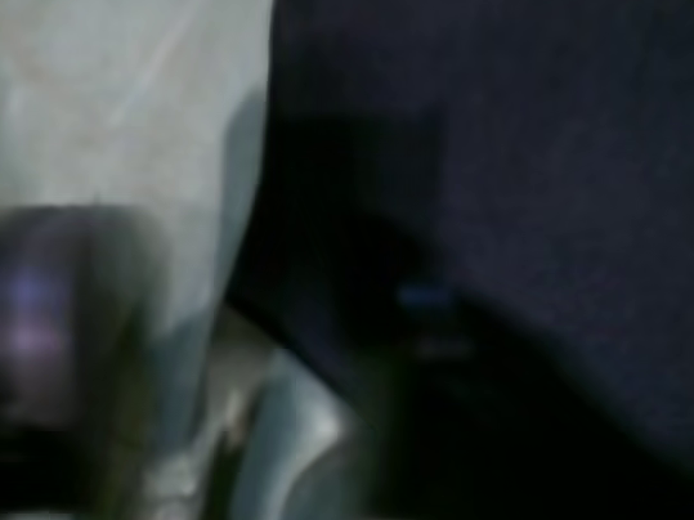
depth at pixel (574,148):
5.8in
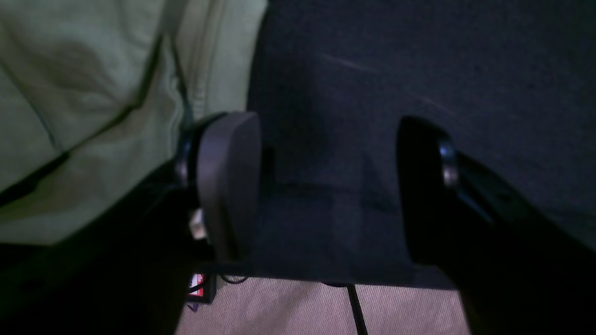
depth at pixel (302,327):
39.1in
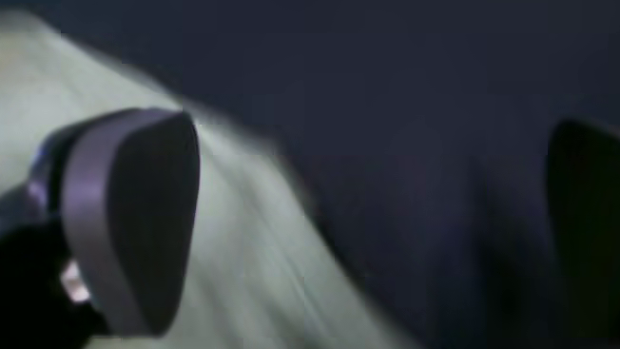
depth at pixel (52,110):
12.7in
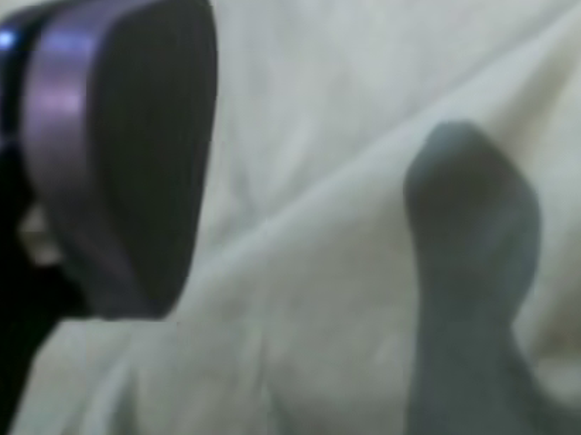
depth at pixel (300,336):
8.6in
